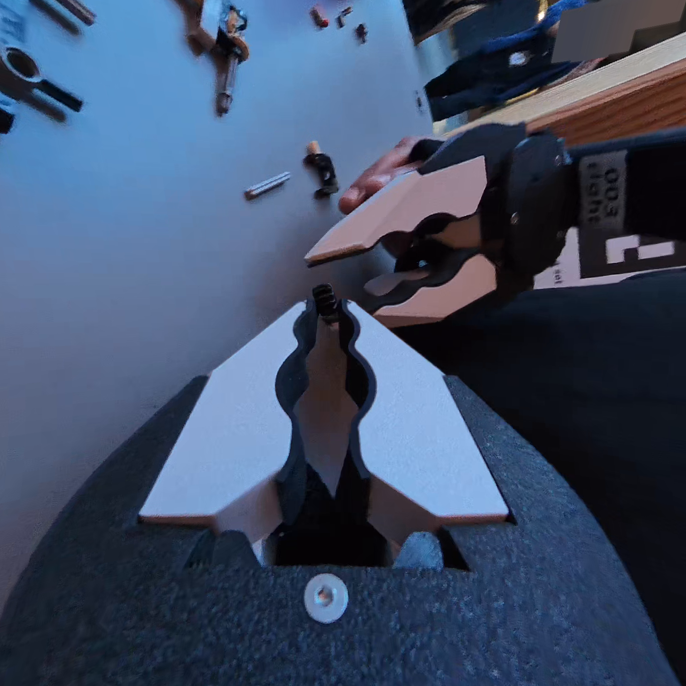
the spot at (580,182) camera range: 206 mm.
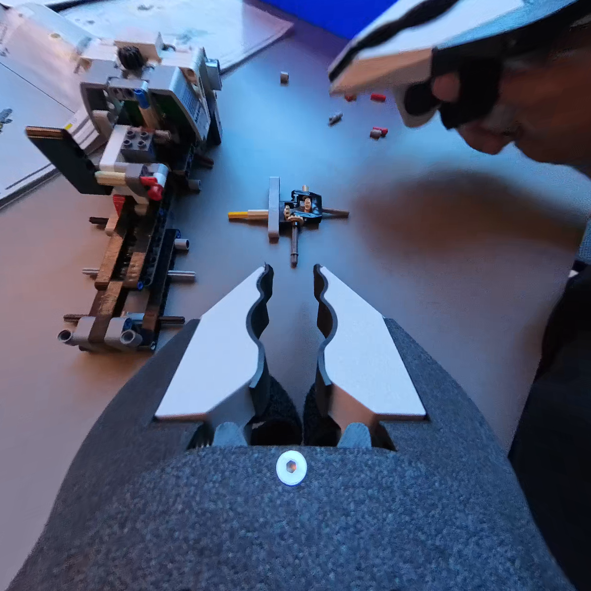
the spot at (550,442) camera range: 142 mm.
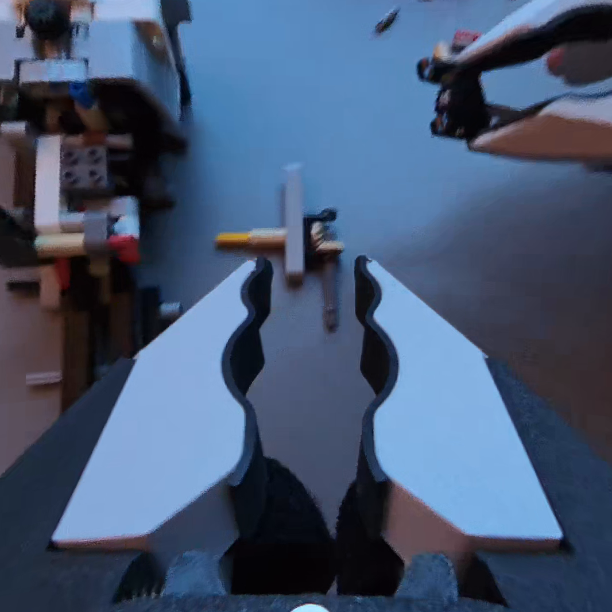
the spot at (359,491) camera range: 80 mm.
